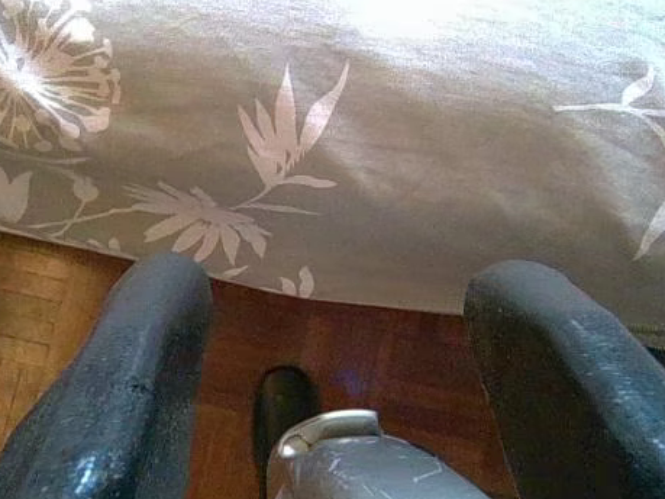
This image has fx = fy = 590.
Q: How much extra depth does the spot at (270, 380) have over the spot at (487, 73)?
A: about 390 millimetres
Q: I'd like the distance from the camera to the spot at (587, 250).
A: about 288 millimetres
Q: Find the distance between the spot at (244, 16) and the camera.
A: about 245 millimetres
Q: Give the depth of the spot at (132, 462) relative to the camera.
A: about 57 millimetres
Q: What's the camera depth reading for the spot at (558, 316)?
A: about 80 millimetres
